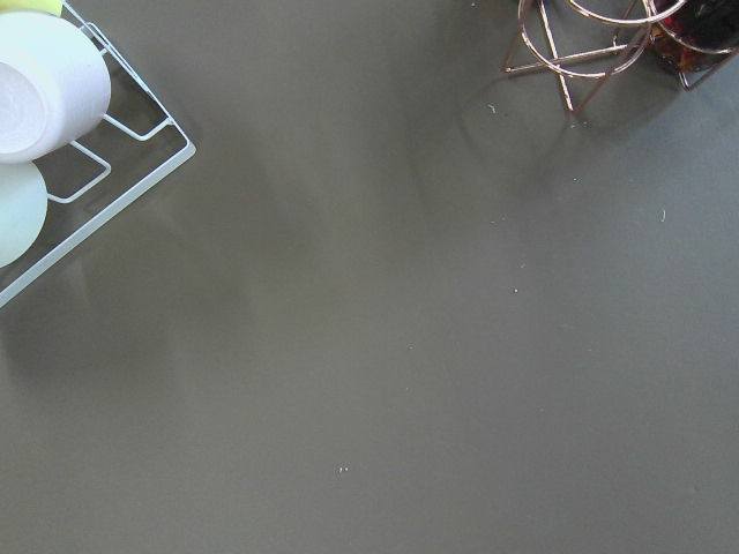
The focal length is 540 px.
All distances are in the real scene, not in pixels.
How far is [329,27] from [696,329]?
351mm

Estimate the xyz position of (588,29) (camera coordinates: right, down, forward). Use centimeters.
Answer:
(16.7, -19.2, 41.0)

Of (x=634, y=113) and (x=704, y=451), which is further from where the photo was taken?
(x=634, y=113)

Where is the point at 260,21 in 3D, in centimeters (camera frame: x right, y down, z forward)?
(-8.5, -20.2, 41.7)

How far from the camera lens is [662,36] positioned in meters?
0.377

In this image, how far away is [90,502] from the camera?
0.374 metres

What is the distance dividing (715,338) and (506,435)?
16.3cm

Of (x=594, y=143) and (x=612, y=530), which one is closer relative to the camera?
(x=612, y=530)

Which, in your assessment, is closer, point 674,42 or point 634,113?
point 674,42

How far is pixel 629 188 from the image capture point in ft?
1.289

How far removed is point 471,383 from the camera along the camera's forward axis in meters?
0.377

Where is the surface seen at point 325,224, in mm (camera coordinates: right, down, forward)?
(-33, -41, 395)

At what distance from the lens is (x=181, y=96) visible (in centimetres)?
41.1

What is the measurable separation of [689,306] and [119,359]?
0.409 metres

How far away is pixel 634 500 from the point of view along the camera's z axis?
1.195 ft

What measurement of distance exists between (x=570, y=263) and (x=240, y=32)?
0.306 meters

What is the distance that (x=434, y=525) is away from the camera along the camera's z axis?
366mm

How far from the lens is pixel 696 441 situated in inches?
14.49

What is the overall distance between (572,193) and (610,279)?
0.224 ft

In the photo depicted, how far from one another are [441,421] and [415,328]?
6.7cm

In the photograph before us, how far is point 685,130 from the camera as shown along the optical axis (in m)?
0.398
